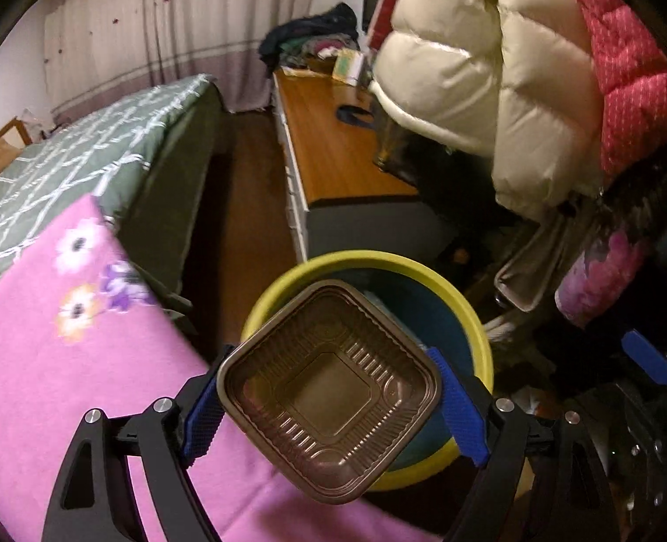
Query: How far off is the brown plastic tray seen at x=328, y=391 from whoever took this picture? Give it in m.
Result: 0.094 m
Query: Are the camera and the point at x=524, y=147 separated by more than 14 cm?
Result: Yes
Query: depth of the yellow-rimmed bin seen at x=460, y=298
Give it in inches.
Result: 10.4 in
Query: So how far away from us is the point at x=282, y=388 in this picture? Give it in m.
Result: 0.093 m
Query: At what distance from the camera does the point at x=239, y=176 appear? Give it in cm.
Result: 162.9 cm
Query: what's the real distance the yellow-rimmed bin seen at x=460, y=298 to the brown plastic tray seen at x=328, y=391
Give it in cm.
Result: 21.8 cm
